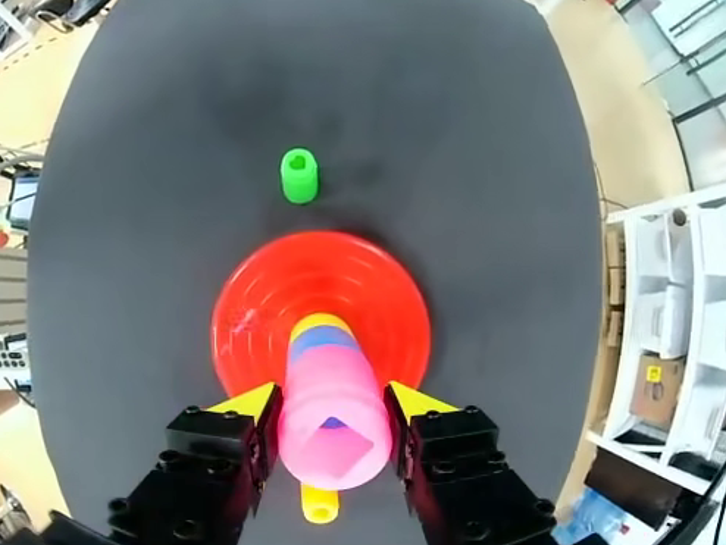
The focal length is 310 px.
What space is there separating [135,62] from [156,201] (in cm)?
19.6

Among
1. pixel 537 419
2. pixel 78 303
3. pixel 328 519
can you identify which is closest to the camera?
pixel 328 519

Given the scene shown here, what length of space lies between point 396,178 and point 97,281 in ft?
0.96

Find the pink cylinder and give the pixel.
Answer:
(334, 434)

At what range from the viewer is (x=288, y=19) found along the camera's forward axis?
0.25 m

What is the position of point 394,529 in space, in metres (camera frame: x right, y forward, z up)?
(0.039, 0.246, -0.274)

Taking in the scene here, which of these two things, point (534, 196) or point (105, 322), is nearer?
point (105, 322)

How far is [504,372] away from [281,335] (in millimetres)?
209

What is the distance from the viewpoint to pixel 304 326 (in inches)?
7.94

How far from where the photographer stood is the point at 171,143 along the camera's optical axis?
229 millimetres

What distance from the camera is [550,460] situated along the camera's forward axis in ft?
0.90

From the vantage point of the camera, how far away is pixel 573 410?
28.1 cm

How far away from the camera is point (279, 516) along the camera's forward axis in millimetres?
230

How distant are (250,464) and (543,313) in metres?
0.30

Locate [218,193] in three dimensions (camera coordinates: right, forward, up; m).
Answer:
(-0.120, 0.235, 0.067)

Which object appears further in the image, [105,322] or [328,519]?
[105,322]

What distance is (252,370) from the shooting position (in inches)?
8.30

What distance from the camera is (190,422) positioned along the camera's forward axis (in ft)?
0.23
